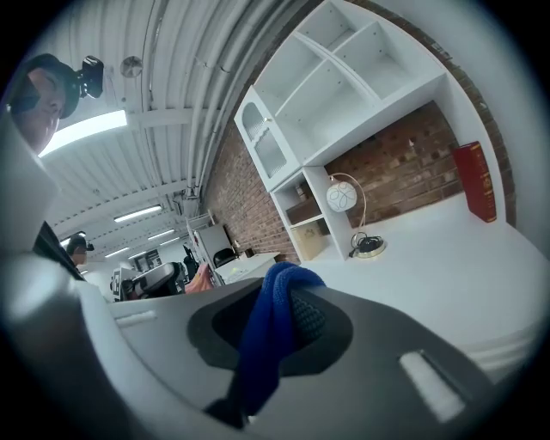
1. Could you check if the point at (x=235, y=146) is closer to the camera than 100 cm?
No.
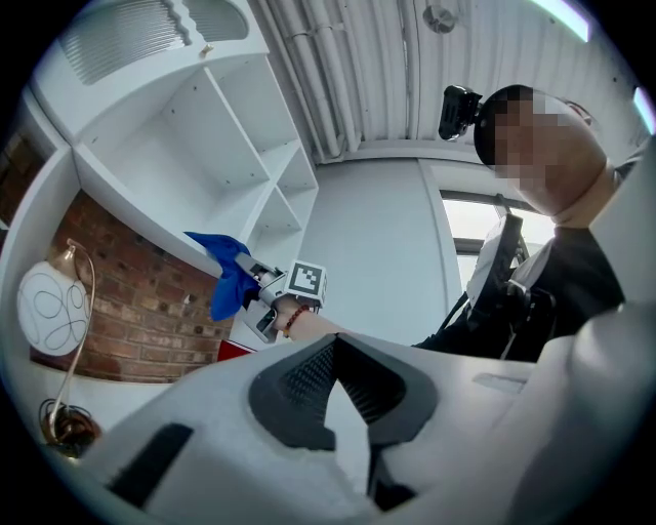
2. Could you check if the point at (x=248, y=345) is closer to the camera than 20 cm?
No.
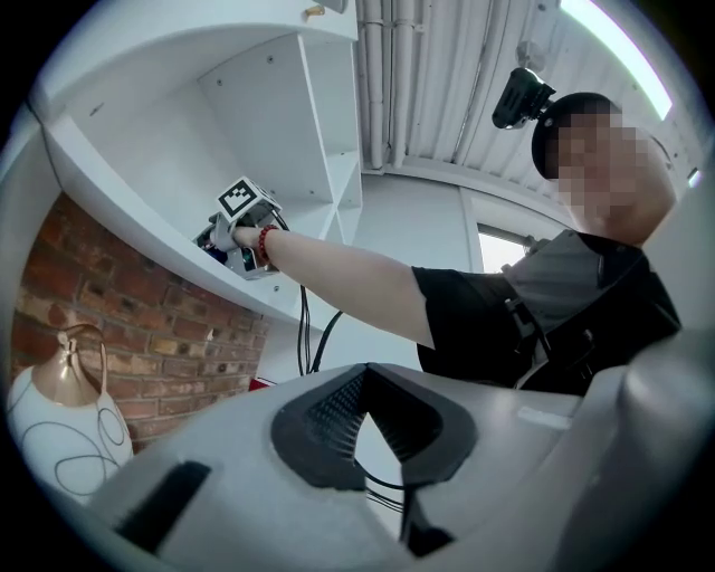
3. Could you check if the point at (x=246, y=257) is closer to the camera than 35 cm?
Yes.
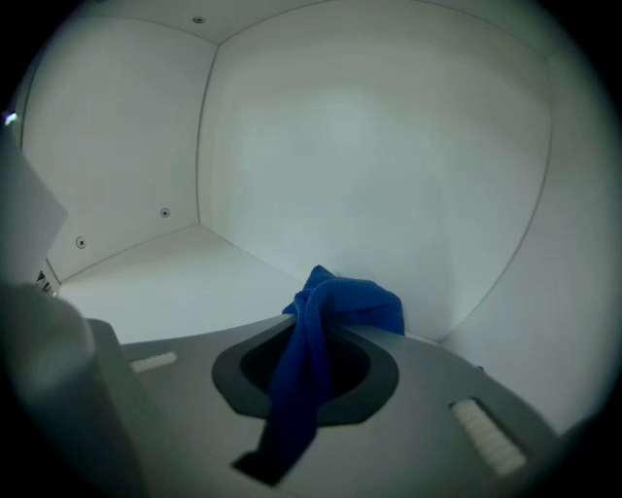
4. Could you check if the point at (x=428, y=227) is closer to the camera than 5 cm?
No.
